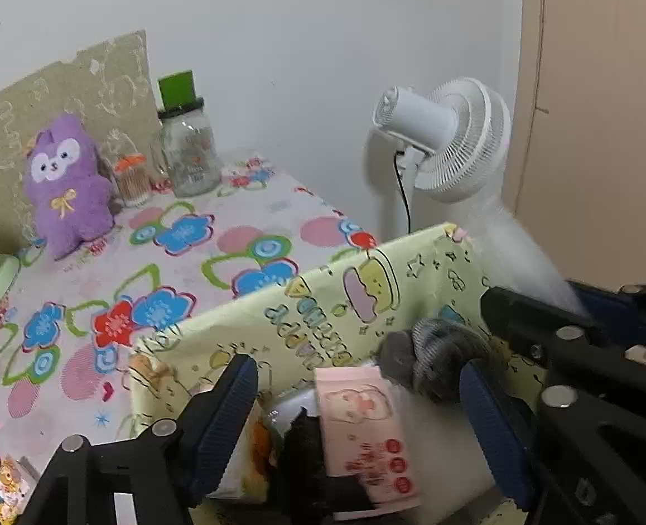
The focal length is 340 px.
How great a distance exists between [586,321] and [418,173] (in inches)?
26.49

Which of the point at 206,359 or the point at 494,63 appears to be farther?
the point at 494,63

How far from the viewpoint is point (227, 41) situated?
1.673ft

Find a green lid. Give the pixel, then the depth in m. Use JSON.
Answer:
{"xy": [178, 91], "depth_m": 0.408}

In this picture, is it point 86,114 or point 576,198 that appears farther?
point 576,198

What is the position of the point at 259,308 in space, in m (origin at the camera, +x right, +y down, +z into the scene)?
(-0.031, 0.022, 0.163)

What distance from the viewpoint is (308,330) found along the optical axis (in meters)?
0.182

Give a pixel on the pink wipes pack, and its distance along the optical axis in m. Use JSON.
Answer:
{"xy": [366, 432], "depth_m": 0.155}

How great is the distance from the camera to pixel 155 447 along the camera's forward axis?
0.217 feet

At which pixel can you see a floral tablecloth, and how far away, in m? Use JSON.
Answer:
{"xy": [174, 270], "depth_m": 0.352}

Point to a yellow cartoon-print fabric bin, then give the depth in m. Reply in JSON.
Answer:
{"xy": [297, 315], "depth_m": 0.173}

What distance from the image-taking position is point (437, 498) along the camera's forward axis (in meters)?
0.131

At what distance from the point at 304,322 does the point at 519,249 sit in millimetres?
112

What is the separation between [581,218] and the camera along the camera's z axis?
2.814 feet

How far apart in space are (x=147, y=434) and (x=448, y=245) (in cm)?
18.4

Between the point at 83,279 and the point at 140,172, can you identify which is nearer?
the point at 83,279

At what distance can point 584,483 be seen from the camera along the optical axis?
3.4cm

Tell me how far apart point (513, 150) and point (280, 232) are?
1005mm

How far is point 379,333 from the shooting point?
0.209 metres

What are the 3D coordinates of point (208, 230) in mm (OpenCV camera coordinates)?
(-142, -40, 411)

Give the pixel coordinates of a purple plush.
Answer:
(65, 184)

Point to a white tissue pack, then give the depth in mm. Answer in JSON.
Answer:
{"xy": [246, 460], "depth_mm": 119}

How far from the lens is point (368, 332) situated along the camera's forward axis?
204mm
